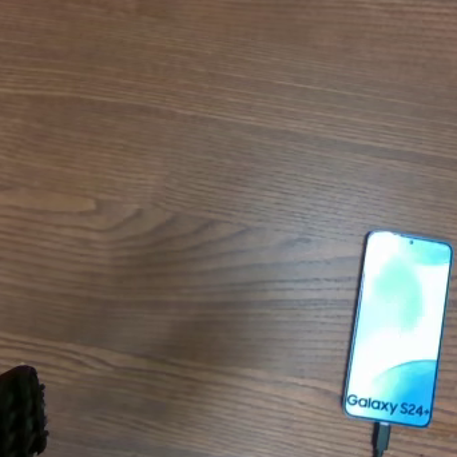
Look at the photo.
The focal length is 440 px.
Query: Estimate the phone's real width, not how big it looks in the image. Answer in m.
Result: 0.074 m
Query: How long is the phone physically (m)?
Result: 0.157 m
